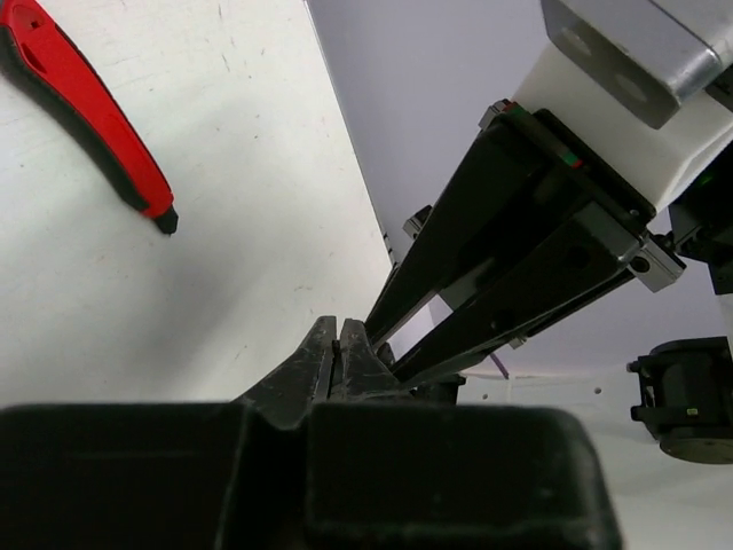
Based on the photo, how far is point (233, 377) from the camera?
39.4 cm

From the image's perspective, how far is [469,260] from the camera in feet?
0.571

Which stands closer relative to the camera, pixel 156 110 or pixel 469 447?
pixel 469 447

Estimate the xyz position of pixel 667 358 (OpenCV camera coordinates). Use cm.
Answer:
(28.0, 7.1, 40.3)

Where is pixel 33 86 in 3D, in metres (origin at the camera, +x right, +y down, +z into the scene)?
(-0.187, -0.111, 0.256)

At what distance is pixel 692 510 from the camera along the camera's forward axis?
59.9 centimetres

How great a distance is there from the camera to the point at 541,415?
3.4 centimetres

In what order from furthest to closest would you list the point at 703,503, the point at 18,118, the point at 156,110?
the point at 703,503 → the point at 156,110 → the point at 18,118

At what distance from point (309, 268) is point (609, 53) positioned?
1.399ft

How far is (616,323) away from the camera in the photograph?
721mm

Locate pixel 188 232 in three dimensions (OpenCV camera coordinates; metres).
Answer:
(-0.135, -0.038, 0.356)

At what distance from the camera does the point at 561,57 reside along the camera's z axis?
0.132 m

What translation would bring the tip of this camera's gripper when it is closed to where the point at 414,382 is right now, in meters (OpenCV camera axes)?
(0.027, 0.023, 0.023)

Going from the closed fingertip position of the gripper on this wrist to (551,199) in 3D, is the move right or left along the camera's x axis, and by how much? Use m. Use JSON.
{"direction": "right", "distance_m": 0.068}

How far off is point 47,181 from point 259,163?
0.677ft

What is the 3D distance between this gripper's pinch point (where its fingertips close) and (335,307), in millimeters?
415

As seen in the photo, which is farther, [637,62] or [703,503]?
[703,503]

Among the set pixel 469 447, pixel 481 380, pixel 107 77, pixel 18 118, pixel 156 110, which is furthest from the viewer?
pixel 481 380

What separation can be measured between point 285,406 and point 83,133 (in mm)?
284

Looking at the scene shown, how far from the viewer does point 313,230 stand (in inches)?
20.66

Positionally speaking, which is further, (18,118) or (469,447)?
(18,118)

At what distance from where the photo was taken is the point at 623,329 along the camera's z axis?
0.722 metres

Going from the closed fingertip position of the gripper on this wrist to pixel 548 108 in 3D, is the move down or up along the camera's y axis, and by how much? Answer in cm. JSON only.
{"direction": "up", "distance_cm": 7.1}

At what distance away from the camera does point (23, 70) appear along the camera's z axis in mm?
252

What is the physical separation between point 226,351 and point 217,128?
0.633 feet

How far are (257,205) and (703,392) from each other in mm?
426
